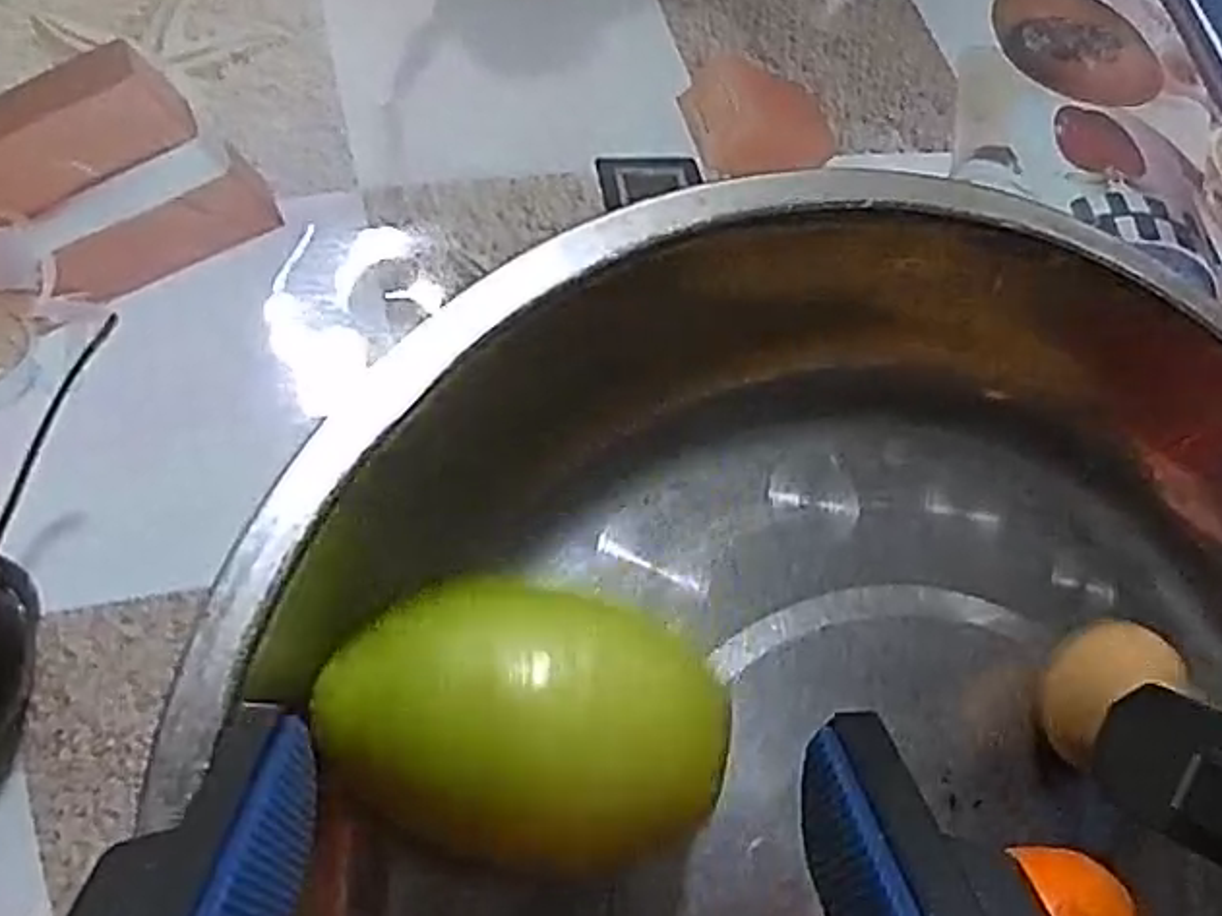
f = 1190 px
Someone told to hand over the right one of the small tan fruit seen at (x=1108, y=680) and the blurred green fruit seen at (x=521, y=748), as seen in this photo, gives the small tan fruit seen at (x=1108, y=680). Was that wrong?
no

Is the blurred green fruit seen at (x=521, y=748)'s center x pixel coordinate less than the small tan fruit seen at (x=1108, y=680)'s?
yes

